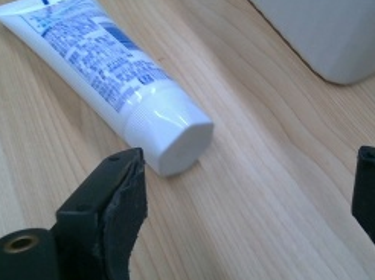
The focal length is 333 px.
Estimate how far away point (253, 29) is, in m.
0.240
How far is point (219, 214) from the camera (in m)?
0.171
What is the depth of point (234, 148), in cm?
19.0
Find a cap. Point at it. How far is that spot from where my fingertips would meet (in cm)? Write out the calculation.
Where the fingertips would meet: pixel (247, 164), depth ≈ 11.2 cm
Cap: pixel (182, 140), depth ≈ 15.6 cm
Ahead = object depth - fingertip depth = 15.6 - 11.2 = 4.4 cm
Right of the fingertips ≈ -2.8 cm
Down from the fingertips ≈ -0.8 cm
Distance = sqrt(ahead^2 + right^2 + down^2) = sqrt(4.4^2 + (-2.8)^2 + (-0.8)^2) = 5.3 cm
